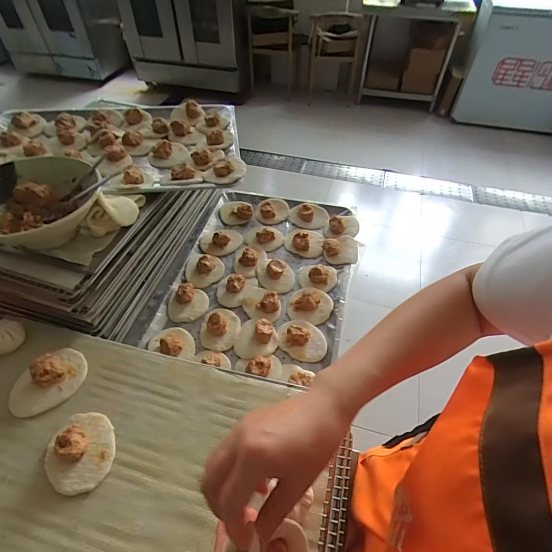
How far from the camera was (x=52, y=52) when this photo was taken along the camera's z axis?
220.8 cm

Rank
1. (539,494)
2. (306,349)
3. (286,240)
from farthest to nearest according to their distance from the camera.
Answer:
(286,240)
(306,349)
(539,494)

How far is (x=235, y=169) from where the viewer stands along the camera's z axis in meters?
0.70

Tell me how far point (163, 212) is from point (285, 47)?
1.89 metres

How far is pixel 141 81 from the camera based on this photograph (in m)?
2.32

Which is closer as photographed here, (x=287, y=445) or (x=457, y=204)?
(x=287, y=445)

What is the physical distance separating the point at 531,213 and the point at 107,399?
232.8 cm

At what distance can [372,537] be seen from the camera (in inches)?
14.46

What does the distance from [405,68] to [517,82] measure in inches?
27.67

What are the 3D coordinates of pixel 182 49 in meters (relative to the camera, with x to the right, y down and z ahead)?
(-0.571, -1.379, 2.115)

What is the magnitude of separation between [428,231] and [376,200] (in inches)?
13.95

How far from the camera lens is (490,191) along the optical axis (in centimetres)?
220.3

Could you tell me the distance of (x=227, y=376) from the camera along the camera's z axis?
0.54 meters

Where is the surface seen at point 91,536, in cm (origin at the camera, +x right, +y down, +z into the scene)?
(-21.6, 30.5, 40.6)

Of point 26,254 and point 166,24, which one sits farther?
point 166,24

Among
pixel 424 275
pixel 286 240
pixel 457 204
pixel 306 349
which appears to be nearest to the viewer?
pixel 306 349

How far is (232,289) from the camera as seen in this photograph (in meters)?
0.77

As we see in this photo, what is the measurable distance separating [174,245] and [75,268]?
0.844 feet

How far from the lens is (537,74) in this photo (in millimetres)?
2096

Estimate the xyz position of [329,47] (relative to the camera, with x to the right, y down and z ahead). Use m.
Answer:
(0.329, -1.403, 2.128)

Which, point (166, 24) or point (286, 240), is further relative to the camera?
point (166, 24)

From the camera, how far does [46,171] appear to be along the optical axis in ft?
1.95

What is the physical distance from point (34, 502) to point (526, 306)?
580mm
